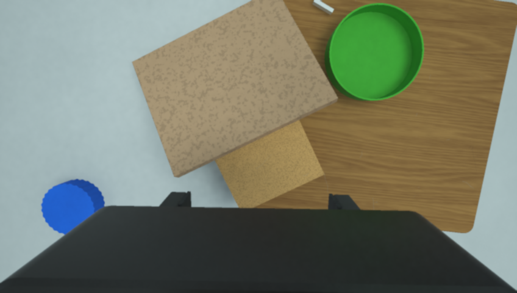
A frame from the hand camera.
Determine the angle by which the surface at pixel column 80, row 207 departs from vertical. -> 90°
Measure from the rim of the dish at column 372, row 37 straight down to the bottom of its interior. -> 0.017 m
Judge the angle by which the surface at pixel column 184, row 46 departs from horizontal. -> 20°
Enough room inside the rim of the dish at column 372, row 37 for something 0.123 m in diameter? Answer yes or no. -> no
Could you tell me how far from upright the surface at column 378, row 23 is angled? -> 90°
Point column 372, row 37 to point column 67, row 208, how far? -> 0.351 m
